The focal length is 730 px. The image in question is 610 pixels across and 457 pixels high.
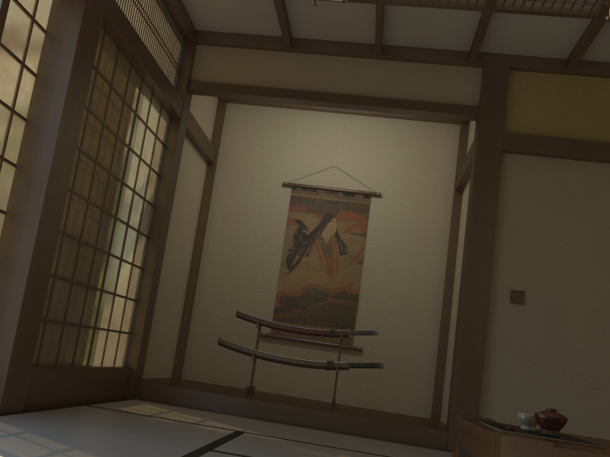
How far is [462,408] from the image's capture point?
5230 mm

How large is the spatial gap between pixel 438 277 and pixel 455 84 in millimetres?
1916

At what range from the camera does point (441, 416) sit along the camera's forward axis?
6466mm

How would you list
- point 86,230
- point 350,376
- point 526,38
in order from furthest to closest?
point 350,376 → point 526,38 → point 86,230

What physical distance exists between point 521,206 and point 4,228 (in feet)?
12.1

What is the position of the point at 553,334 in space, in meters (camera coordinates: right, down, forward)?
(1.77, 0.75, 5.36)

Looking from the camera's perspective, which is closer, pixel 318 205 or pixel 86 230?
pixel 86 230

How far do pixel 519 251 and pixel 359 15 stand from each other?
2105mm

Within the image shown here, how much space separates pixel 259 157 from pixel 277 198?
0.46 meters

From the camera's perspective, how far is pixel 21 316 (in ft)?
11.6

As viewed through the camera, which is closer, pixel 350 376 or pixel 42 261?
pixel 42 261

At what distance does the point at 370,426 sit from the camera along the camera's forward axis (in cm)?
527

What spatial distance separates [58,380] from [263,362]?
286cm

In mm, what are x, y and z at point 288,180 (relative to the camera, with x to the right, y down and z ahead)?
(-163, -471, 7131)

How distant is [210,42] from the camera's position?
592cm

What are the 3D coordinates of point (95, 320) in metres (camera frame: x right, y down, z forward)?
(-1.38, 0.60, 4.75)

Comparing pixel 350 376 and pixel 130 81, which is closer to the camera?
pixel 130 81

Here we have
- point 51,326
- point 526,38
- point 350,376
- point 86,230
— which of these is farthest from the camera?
point 350,376

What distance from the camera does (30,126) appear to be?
3688mm

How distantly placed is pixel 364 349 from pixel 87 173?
11.1ft

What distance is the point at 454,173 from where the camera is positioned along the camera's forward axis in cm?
702

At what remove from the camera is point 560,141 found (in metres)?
5.54

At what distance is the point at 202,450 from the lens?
330cm
